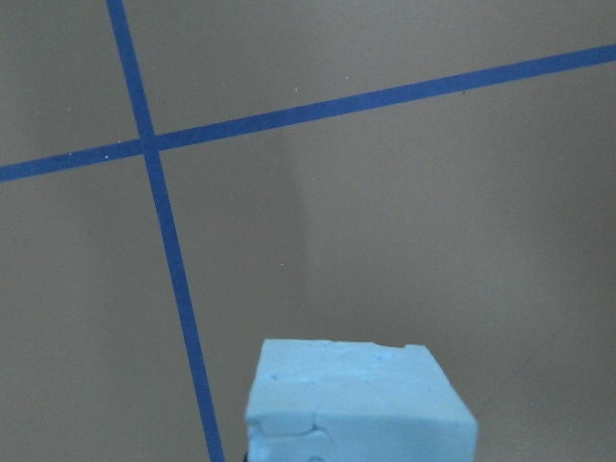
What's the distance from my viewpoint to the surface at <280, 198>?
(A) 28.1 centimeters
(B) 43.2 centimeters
(A)

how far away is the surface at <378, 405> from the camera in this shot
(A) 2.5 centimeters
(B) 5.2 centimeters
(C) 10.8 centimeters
(C)

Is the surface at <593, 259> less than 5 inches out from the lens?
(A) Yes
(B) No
(B)

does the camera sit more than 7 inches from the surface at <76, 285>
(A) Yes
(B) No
(A)

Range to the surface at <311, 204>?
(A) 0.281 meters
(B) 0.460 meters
(A)

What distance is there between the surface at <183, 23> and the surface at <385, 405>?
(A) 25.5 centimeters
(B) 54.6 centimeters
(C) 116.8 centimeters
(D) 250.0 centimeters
(A)

